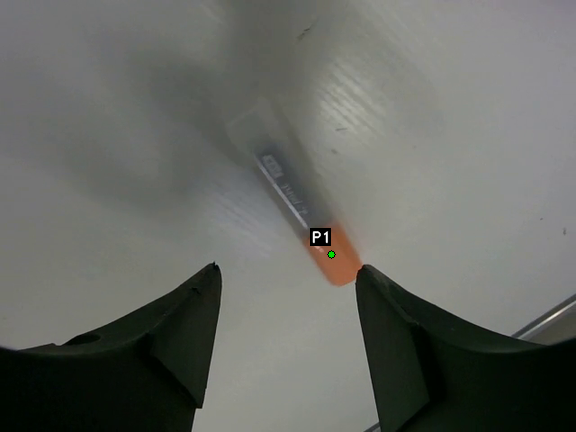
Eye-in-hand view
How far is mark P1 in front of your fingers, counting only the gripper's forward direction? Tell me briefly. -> Mark P1: 3.5 cm.
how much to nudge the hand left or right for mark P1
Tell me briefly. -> 2.4 cm right or so.
